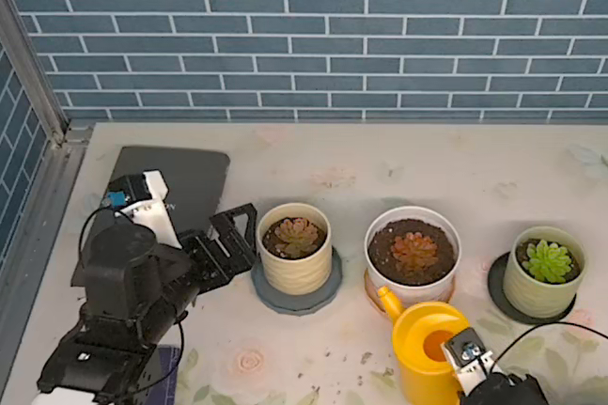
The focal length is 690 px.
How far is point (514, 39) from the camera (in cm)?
112.9
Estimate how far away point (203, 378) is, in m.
0.93
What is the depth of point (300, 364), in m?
0.95
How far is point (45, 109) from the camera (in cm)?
122.4
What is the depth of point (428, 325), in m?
0.81
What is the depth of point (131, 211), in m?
0.69
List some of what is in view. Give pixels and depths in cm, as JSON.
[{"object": "green plant pot", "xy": [544, 267], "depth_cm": 94.0}, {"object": "pink-green succulent", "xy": [289, 237], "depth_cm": 97.1}, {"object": "bright green succulent", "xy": [549, 261], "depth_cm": 94.7}, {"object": "red succulent", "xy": [415, 251], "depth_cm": 93.5}]
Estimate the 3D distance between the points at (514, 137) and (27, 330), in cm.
84.4
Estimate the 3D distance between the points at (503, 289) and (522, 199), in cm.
19.4
